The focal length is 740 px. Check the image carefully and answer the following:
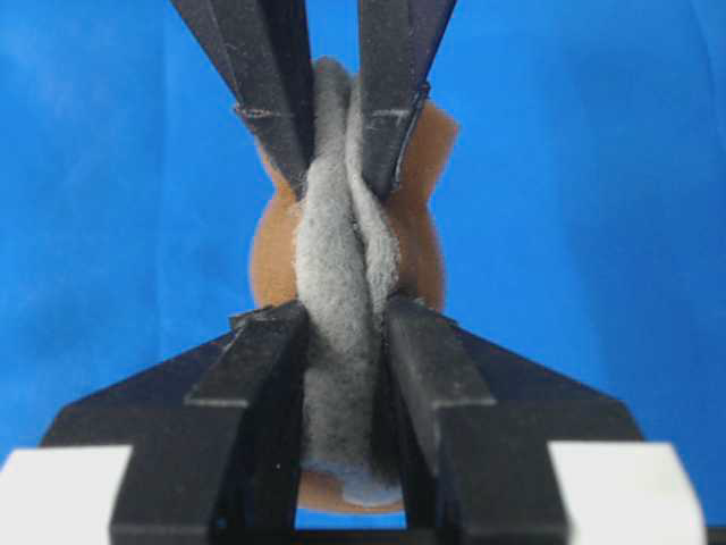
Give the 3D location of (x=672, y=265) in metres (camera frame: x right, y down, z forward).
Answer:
(0.152, -0.009, 0.357)

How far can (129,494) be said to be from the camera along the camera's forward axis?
67 mm

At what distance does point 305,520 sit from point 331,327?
192 millimetres

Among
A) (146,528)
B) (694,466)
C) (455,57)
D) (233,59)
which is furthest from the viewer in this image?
(455,57)

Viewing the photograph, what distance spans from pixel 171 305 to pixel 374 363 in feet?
0.73

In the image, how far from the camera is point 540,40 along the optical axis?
1.350 feet

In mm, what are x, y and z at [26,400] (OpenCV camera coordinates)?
(-151, 53, 336)

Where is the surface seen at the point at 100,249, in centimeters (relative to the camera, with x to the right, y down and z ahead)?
(-12.8, -1.7, 36.5)

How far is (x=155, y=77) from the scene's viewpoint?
406 millimetres

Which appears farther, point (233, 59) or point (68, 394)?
point (68, 394)

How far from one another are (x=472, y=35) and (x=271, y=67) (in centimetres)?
30.1

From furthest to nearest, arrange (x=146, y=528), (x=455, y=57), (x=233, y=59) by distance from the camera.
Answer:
1. (x=455, y=57)
2. (x=233, y=59)
3. (x=146, y=528)

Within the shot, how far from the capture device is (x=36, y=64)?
16.16 inches

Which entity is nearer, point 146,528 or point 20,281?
point 146,528

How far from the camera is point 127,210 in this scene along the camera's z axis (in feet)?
1.23

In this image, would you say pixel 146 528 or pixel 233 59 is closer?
pixel 146 528

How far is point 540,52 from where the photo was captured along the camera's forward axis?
40.8cm

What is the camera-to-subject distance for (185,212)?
0.37 metres

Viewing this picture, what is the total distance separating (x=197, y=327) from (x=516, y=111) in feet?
0.66

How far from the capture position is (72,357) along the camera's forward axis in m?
0.34

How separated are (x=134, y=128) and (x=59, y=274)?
0.09 m

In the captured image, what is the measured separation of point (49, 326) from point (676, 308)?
0.30 m

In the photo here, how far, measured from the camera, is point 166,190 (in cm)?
37.8
